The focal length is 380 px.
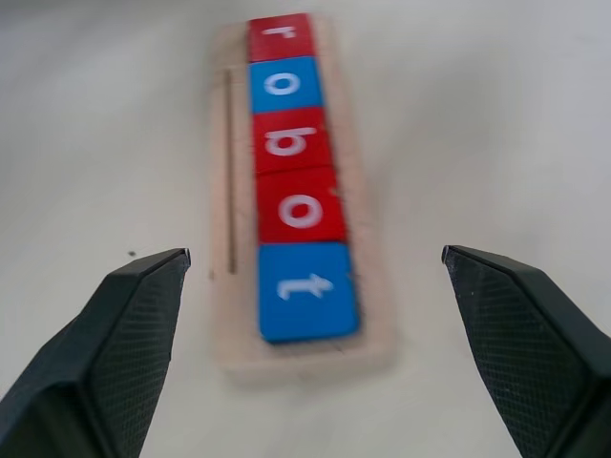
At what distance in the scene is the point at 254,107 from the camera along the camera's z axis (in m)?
0.159

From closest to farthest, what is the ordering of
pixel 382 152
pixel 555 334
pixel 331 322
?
1. pixel 555 334
2. pixel 331 322
3. pixel 382 152

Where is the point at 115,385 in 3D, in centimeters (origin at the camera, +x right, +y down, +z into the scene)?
(-3.1, 2.6, 6.1)

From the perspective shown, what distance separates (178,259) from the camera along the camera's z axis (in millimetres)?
97

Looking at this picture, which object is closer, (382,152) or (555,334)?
(555,334)

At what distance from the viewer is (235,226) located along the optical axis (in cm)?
14.2

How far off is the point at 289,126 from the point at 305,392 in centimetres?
10.0

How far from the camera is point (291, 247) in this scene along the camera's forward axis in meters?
0.128

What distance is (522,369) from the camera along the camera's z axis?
2.76 inches

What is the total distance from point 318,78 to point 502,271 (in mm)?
119

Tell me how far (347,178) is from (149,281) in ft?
0.318

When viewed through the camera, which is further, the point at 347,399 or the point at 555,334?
the point at 347,399

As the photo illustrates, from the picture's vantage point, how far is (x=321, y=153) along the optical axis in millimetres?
146

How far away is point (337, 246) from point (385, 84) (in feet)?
0.310

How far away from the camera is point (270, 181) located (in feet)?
0.464

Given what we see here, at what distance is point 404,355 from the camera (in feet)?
0.409

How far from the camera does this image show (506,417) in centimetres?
7.7

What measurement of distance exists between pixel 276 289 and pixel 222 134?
7.8 cm

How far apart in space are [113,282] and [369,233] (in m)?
0.095

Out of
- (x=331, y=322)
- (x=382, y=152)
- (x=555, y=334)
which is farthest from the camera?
(x=382, y=152)

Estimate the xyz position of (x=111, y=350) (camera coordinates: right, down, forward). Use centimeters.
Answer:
(-3.1, 2.0, 6.1)

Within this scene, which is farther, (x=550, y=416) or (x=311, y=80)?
(x=311, y=80)

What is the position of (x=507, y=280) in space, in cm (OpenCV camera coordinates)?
(4.1, 1.0, 7.4)
